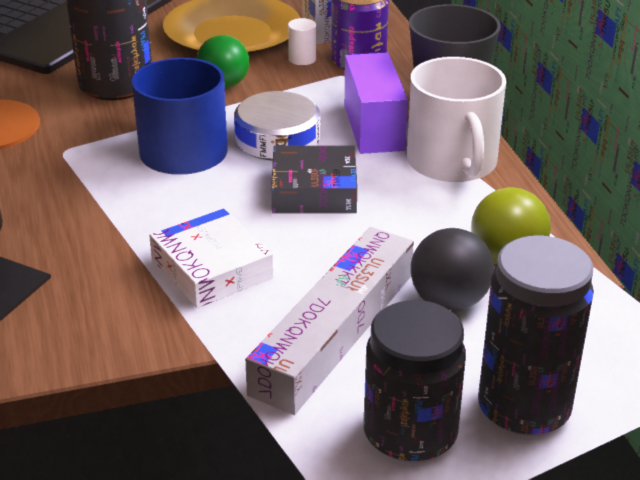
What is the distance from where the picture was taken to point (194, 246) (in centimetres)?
94.5

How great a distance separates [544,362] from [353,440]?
14.6 cm

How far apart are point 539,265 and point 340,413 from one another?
18.5 cm

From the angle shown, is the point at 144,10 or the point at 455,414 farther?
the point at 144,10

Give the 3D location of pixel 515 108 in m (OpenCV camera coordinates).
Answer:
(0.318, -0.214, 1.850)

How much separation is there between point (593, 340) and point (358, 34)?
18.95 inches

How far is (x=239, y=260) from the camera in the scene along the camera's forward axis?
0.930 metres

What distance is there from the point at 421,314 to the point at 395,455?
0.100m

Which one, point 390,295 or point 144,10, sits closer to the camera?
point 390,295

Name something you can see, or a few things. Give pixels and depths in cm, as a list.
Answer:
- block [375, 103]: 108.6 cm
- box [314, 180]: 102.6 cm

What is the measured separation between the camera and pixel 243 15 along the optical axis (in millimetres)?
1368

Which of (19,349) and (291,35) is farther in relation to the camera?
(291,35)

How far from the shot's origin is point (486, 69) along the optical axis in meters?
1.087

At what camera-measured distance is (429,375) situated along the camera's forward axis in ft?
2.423

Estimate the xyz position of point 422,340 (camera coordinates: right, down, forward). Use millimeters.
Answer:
(67, 66, 742)

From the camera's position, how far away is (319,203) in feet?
3.363

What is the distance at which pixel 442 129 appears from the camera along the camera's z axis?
1046mm

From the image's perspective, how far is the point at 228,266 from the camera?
3.029ft
